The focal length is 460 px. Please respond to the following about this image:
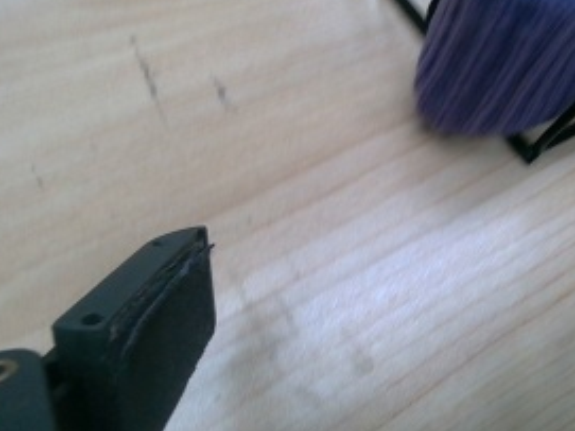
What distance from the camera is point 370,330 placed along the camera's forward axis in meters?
0.129

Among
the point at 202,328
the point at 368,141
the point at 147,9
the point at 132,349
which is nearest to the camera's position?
the point at 132,349

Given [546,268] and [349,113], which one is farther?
[349,113]

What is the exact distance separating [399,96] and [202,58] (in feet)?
0.238

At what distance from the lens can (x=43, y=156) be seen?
163 mm

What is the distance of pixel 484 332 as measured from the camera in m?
0.124

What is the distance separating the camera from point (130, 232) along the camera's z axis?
0.149 metres

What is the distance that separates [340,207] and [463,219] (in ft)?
0.127

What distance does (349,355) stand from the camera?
127mm

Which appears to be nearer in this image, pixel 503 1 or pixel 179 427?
pixel 503 1

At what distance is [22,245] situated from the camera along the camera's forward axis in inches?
5.94

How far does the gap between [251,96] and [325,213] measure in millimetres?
51

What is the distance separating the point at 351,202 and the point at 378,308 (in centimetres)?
3.5

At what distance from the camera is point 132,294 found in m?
0.074

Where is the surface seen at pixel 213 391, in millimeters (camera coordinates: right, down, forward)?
(-20, 48, 128)

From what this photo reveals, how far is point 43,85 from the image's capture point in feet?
0.571

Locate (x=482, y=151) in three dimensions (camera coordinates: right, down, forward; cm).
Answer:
(6.5, -2.1, 14.7)
